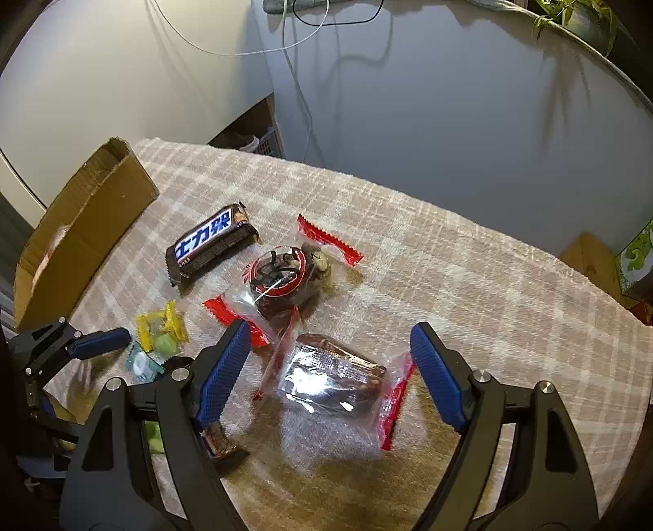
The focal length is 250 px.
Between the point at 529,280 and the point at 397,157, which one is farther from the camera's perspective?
the point at 397,157

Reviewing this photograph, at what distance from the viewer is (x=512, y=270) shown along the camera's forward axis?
5.77 inches

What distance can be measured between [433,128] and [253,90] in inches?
18.54

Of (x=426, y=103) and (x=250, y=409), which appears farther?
(x=426, y=103)

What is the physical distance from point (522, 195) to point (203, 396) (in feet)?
2.29

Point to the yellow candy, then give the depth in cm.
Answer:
(167, 327), 14.0 cm

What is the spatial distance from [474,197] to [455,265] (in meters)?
0.55

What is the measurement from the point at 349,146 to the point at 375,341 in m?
0.65

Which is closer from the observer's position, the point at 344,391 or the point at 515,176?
the point at 344,391

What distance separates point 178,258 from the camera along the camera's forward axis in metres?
0.16

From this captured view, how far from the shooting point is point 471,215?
2.062 ft

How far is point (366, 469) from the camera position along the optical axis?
0.331ft

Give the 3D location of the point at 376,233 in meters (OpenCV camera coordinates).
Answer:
(0.033, -0.017, 0.173)

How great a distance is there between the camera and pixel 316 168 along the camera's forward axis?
0.22 meters

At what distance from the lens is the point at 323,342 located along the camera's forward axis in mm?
114

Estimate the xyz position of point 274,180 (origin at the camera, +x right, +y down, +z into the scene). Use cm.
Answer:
(-4.8, -6.8, 21.2)

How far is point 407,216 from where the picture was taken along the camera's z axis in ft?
0.58

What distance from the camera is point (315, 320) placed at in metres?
0.15
